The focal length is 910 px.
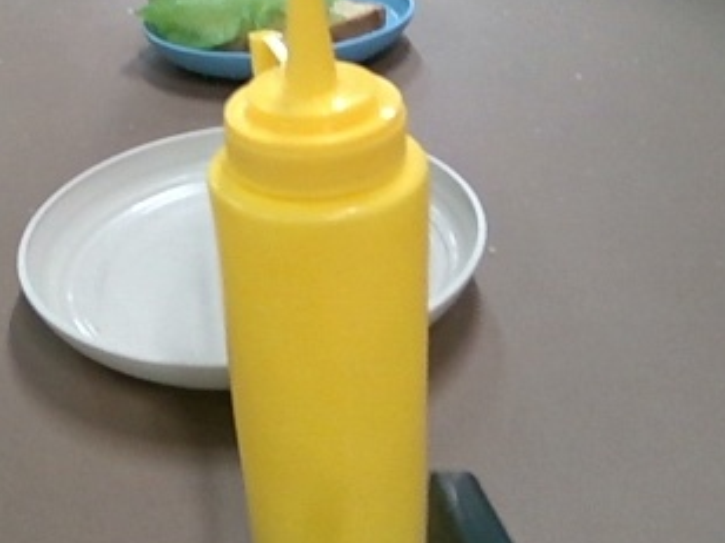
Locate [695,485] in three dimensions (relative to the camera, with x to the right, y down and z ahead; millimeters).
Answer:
(100, 64, 305)

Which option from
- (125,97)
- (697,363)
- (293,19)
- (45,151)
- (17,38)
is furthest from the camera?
(17,38)

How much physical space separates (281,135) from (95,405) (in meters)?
0.190

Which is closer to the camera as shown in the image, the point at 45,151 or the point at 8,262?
the point at 8,262

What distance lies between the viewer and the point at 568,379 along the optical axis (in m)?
0.345

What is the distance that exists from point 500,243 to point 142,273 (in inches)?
6.31

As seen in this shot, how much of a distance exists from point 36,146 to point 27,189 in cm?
5.6

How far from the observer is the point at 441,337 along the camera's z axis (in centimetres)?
36.5

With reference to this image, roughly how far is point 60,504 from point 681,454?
19.9 cm

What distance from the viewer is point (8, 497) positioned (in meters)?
0.294

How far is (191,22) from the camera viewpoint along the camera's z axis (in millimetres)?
611

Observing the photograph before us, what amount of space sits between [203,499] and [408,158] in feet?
0.508

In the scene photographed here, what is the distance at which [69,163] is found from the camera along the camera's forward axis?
19.63 inches

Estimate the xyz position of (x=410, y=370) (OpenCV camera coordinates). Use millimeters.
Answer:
(10, 22, 214)

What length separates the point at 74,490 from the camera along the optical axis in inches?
11.70

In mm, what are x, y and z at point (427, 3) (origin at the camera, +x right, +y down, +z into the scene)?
(52, -216, 728)

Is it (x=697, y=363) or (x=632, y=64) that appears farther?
(x=632, y=64)

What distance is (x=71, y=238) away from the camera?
15.90 inches

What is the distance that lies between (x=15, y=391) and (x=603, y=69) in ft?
1.392

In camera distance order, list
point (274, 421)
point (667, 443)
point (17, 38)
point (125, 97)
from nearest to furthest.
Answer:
1. point (274, 421)
2. point (667, 443)
3. point (125, 97)
4. point (17, 38)

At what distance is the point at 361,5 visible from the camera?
660mm

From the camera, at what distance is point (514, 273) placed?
40.1cm

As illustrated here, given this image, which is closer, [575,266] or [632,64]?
[575,266]
